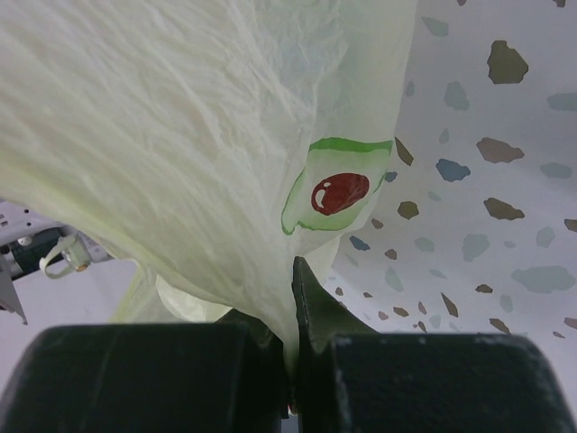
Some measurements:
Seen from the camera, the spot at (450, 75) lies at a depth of 6.7 in.
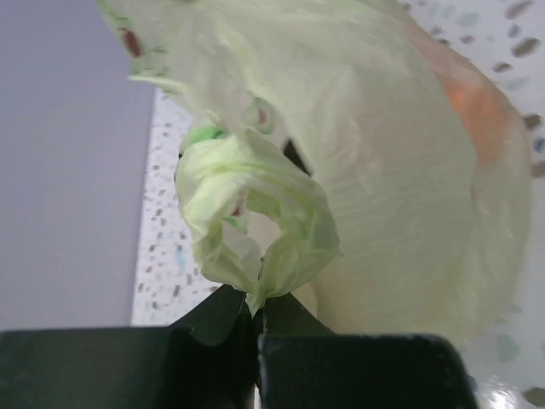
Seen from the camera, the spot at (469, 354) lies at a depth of 10.1 in.
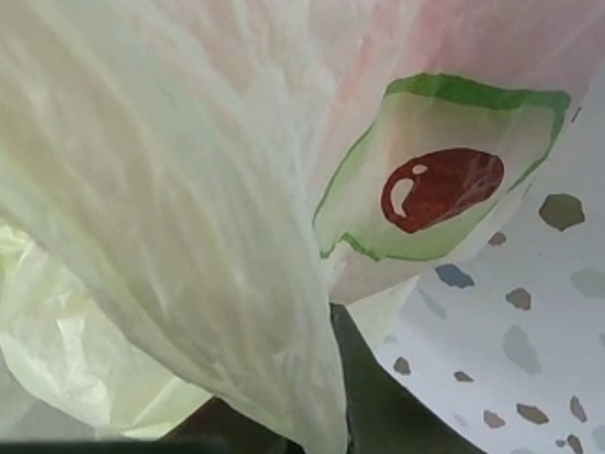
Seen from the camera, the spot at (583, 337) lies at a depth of 9.3 in.
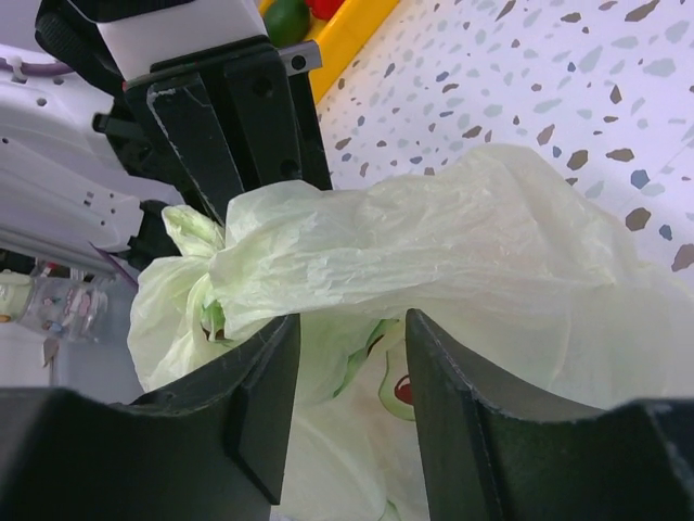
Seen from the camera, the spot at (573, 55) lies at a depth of 15.0 in.
